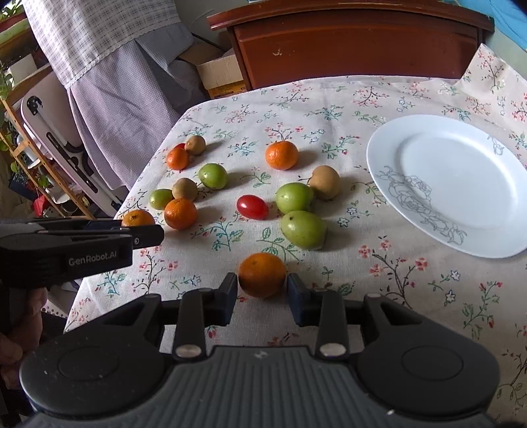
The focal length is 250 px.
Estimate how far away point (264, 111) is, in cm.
35.0
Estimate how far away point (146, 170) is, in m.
0.327
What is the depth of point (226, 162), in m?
0.289
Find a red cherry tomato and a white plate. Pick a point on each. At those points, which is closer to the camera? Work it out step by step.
Red cherry tomato: at (252, 206), depth: about 21.0 cm
White plate: at (455, 184), depth: about 17.7 cm
Depths: 17.7 < 21.0
Closer: white plate
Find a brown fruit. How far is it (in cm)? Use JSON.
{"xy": [324, 182], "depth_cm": 20.0}
